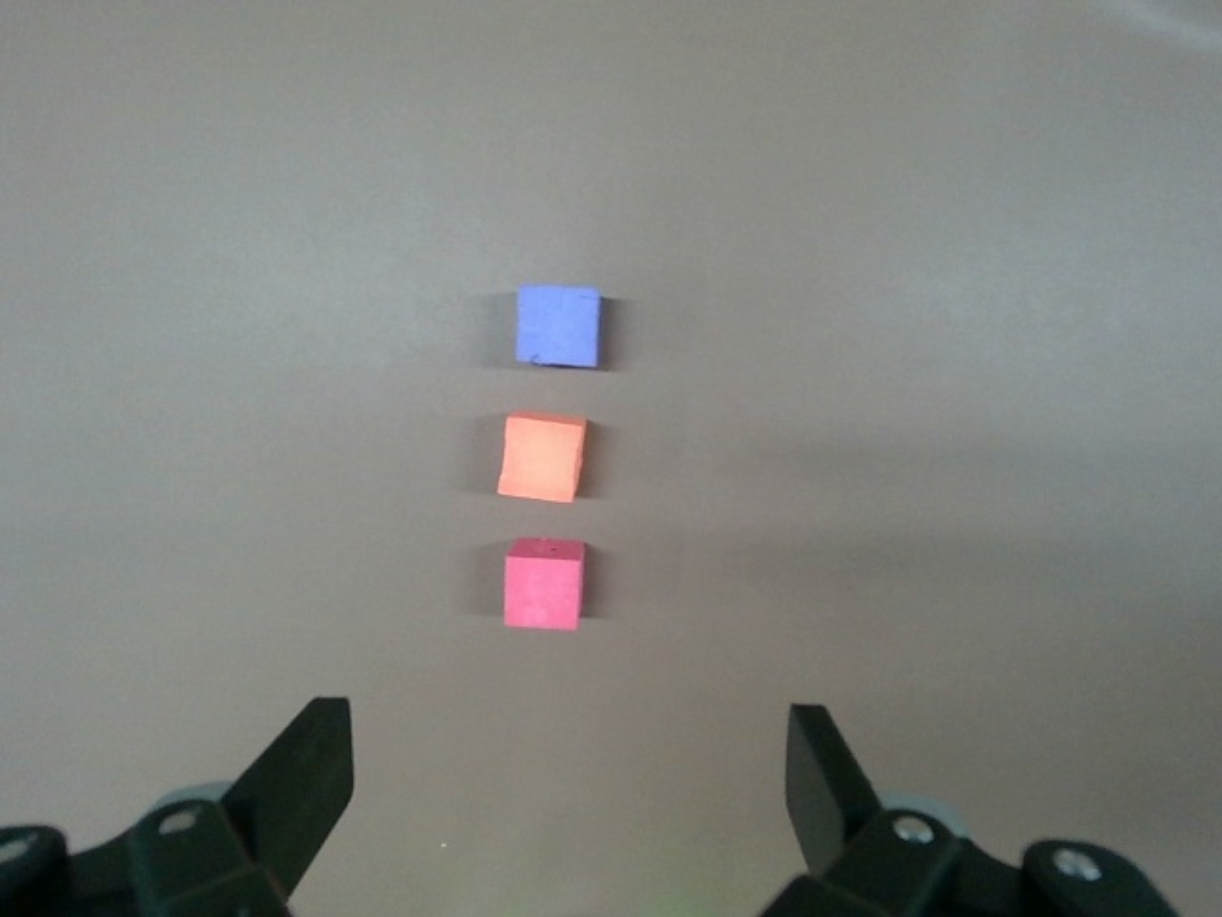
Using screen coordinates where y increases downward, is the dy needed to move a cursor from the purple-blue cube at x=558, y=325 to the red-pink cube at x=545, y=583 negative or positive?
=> positive
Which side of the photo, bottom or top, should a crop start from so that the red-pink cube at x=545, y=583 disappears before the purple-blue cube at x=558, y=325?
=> bottom
